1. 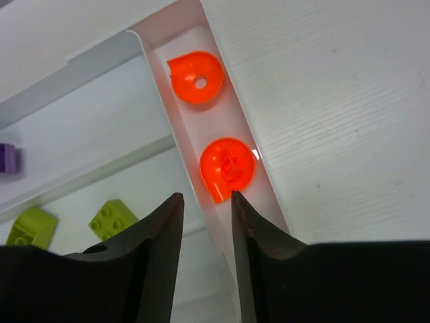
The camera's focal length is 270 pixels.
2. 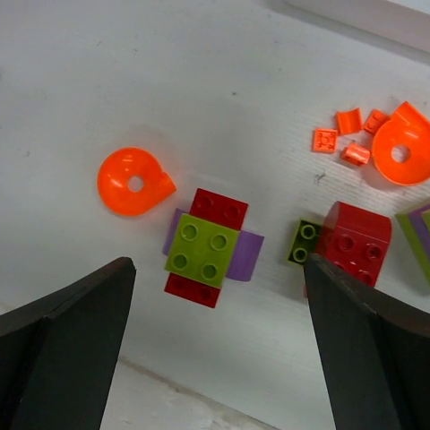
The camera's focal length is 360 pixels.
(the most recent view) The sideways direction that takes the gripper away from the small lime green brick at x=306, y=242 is left.
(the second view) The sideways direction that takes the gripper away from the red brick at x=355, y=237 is left.
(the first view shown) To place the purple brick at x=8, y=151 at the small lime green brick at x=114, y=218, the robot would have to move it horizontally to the right in the image.
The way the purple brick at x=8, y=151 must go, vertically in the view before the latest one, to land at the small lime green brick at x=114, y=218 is down.
